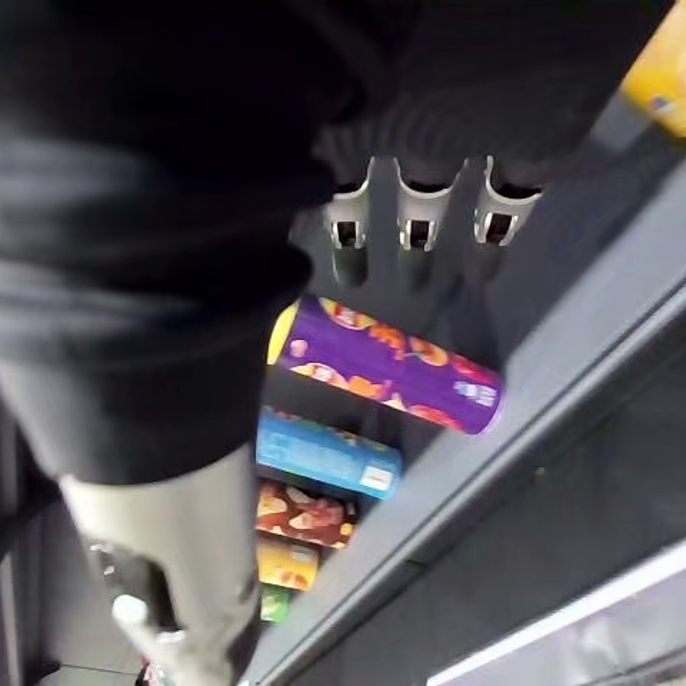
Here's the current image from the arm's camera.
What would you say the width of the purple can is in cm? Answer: 6.0 cm
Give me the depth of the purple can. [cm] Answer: 33.7 cm
